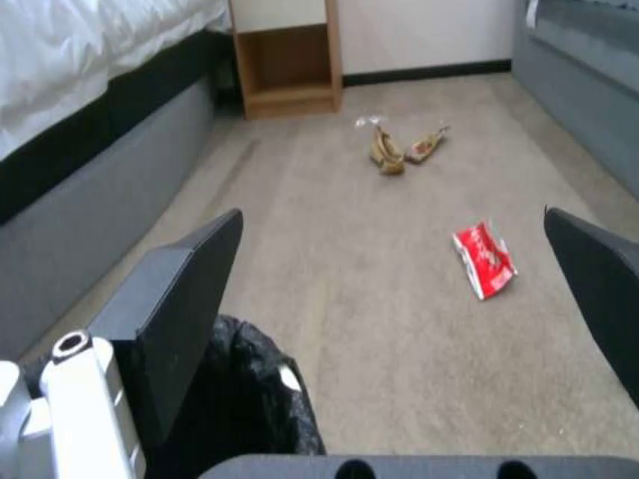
[request] I'd like the real length of the red-and-white wrapper, please.
[reply] It comes to about 145 millimeters.
[request] which is nearer, the red-and-white wrapper or the trash bin
[reply] That's the trash bin.
[request] Could you tell me how far apart the trash bin at (247, 405) and the red-and-white wrapper at (484, 253) really are?
[reply] Best guess: 581 millimeters.
